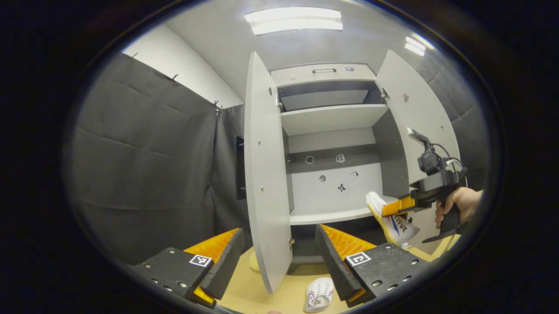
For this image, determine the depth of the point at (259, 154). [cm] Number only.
27
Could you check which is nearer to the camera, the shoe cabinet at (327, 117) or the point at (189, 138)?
shoe cabinet at (327, 117)
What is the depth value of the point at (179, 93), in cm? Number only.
75
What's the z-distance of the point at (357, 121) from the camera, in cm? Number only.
56
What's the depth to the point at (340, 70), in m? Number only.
0.47
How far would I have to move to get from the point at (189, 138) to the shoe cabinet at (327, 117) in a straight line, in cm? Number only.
92
